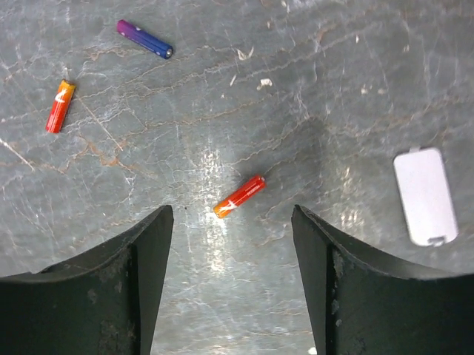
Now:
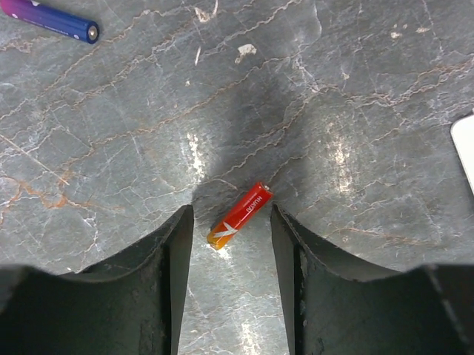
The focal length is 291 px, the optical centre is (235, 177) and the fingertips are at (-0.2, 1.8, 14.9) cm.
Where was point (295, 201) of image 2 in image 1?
[280, 192]
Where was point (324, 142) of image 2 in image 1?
[307, 153]
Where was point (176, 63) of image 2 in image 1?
[218, 82]
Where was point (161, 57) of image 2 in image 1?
[208, 76]
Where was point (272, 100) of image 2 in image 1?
[277, 118]
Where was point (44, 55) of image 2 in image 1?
[132, 60]
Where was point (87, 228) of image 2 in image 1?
[126, 185]
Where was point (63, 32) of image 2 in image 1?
[150, 49]
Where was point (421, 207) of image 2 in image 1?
[368, 213]
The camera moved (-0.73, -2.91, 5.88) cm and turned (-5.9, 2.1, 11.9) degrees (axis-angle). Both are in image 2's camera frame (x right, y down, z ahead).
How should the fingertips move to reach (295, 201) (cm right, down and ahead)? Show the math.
Match in image 1: (280, 192)
Lens distortion: small
With the camera's turn undone = (280, 192) rotated by (5.9, -2.1, -11.9) degrees = (268, 154)
Parallax in y = 154 - 201 = -47 px
Pixels from centre = 154 - 177 = -23 px
Depth = (focal length · move down - pixels from centre · move ahead) / parallax = (291 · (-2.91) - (-23) · 5.88) / (-47) = (-846.81 - (-135.24)) / (-47) = -711.57 / (-47) = 15.1 cm
Right of the camera = (x - centre x) · depth / focal length = (295 - 235) · 15.1 / 291 = 3.1 cm
Down from the camera = (y - centre y) · depth / focal length = (201 - 177) · 15.1 / 291 = 1.2 cm
Offset = (right, down, depth) - fingertips = (3.1, 1.2, 15.1) - (-0.2, 1.8, 14.9) = (3.3, -0.6, 0.2) cm
Between the fingers? maybe
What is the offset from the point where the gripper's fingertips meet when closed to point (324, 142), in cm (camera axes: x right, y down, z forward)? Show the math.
Match in image 1: (307, 153)
Lens distortion: small
With the camera's turn undone = (307, 153) rotated by (5.9, -2.1, -11.9) degrees = (287, 110)
Parallax in x = 287 - 324 = -37 px
Pixels from centre = 287 - 235 = 52 px
Depth = (focal length · move right - pixels from centre · move ahead) / parallax = (291 · (-0.73) - 52 · 5.88) / (-37) = (-212.43 - 305.76) / (-37) = -518.19 / (-37) = 14.0 cm
Right of the camera = (x - centre x) · depth / focal length = (324 - 235) · 14.0 / 291 = 4.3 cm
Down from the camera = (y - centre y) · depth / focal length = (142 - 177) · 14.0 / 291 = -1.7 cm
Offset = (right, down, depth) - fingertips = (4.3, -1.7, 14.0) - (-0.2, 1.8, 14.9) = (4.5, -3.5, -0.9) cm
Between the fingers? no
